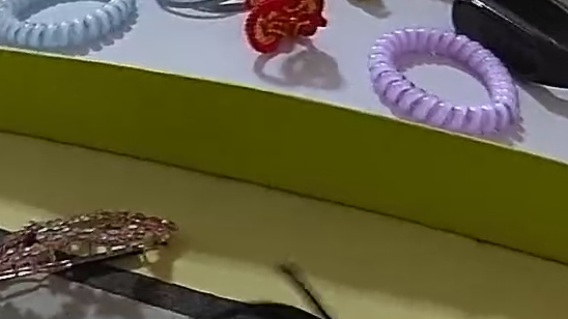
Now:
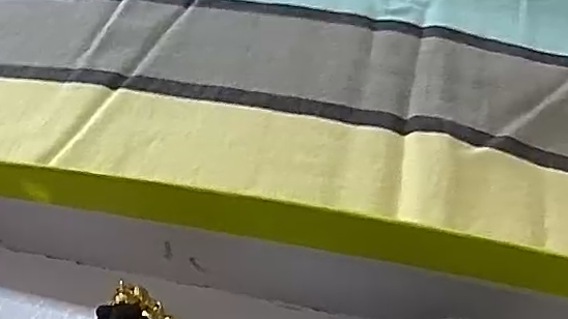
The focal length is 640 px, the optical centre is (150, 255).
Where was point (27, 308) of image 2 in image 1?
out of view
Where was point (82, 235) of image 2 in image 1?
out of view
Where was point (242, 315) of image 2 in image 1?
out of view
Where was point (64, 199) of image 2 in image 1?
out of view
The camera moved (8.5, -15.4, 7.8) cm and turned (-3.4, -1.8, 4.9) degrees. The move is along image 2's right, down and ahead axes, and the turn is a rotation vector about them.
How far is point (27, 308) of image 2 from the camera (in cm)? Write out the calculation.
Same point in image 1: out of view, so can't triangulate
Depth by eye ≈ 16.1 cm
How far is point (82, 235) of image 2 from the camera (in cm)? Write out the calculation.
Same point in image 1: out of view, so can't triangulate
Depth by eye ≈ 15.8 cm
